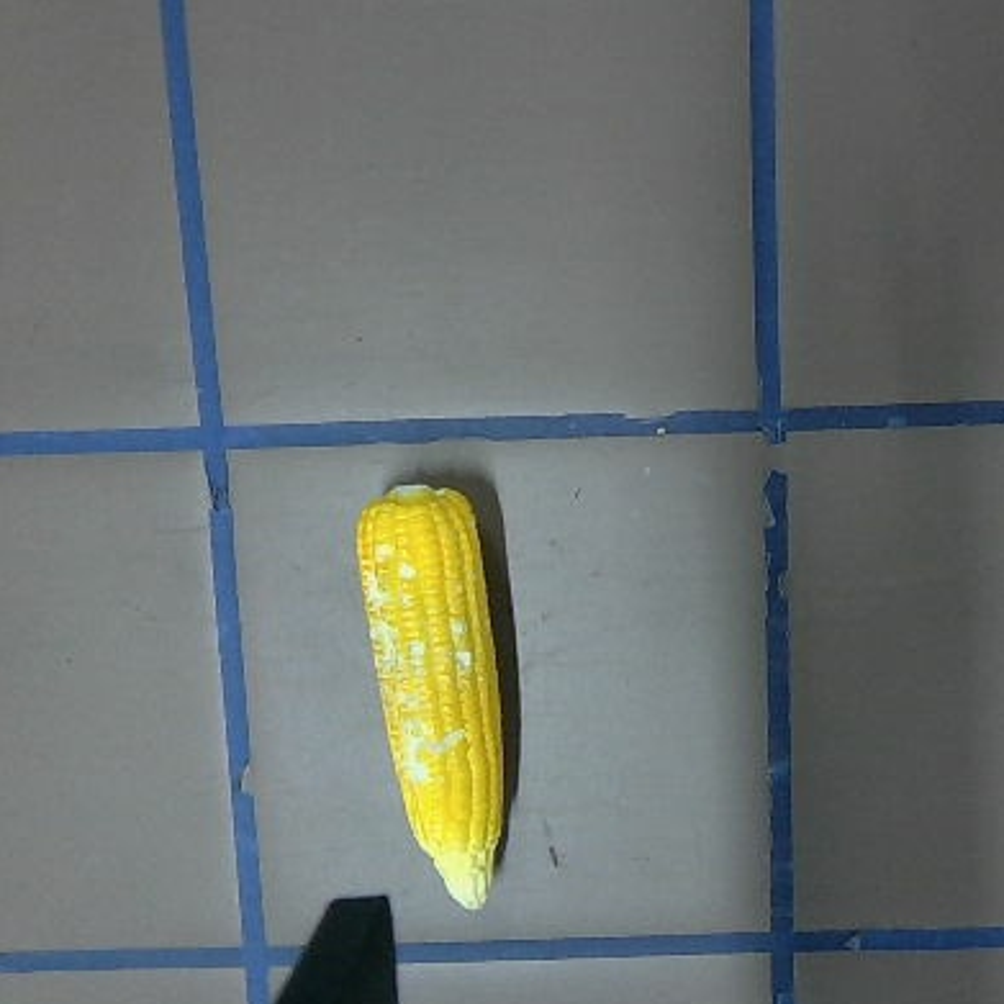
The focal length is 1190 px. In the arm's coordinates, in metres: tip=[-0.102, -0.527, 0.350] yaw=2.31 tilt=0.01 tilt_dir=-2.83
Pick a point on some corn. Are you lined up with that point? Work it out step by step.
Corn: pixel (419, 537)
Going straight down, the gripper lands at: (686, 542)
Gap right in the image ≈ -0.107 m
Gap up in the image ≈ 0.011 m
Image right, in the arm's axes = (cos(yaw), sin(yaw)) = (cos(2.31), sin(2.31)) = (-0.674, 0.739)
Image up, in the arm's axes = (-sin(yaw), cos(yaw)) = (-0.739, -0.674)
Move = gap right × image right + gap up × image up = -0.107 × (-0.674, 0.739) + 0.011 × (-0.739, -0.674) = (0.064, -0.086) m
Target = tip + move = (-0.102, -0.527) + (0.064, -0.086) = (-0.038, -0.613) m
Length of the move = √(0.064² + (-0.086)²) = 0.107 m
Lined up (within 0.02 m)? 0.107 ≥ 0.02, so no
